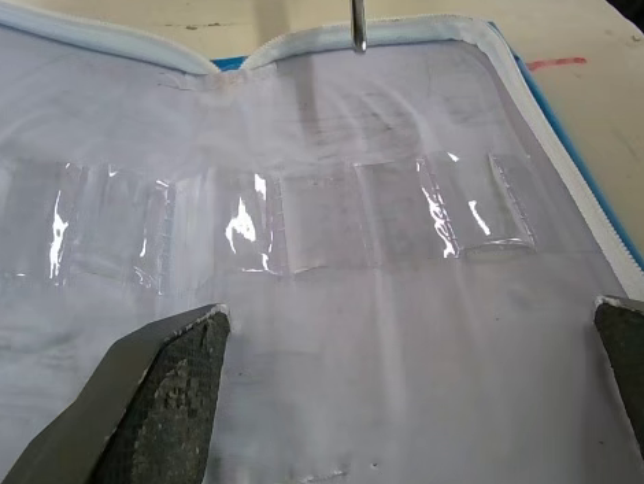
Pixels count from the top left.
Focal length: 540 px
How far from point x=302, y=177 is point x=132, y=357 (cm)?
They're about 6.2 cm apart.
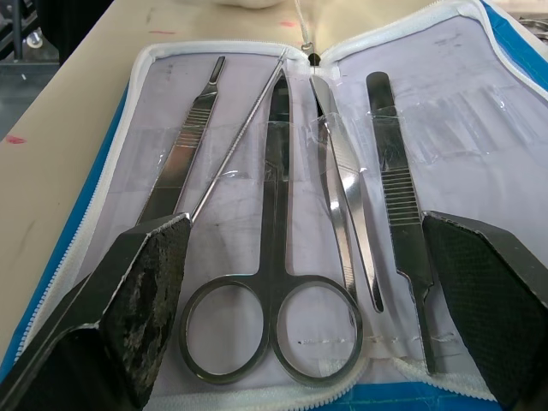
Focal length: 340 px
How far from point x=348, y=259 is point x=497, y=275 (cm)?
They're about 3.5 cm apart.
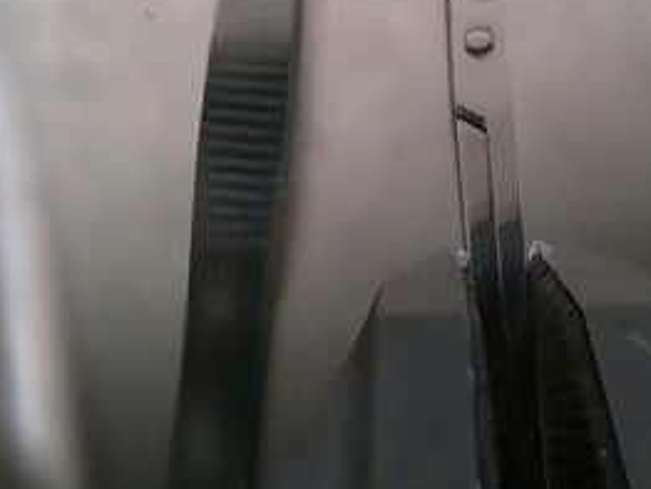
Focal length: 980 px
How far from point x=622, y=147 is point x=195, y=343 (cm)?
They're about 5.3 cm apart.
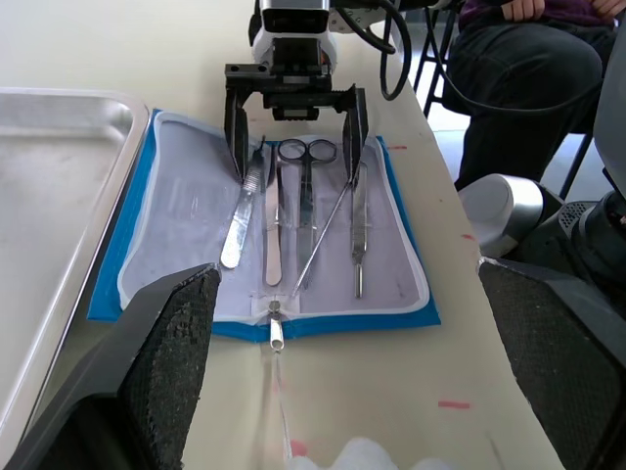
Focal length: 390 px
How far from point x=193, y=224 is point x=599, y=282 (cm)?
They're about 31.5 cm apart.
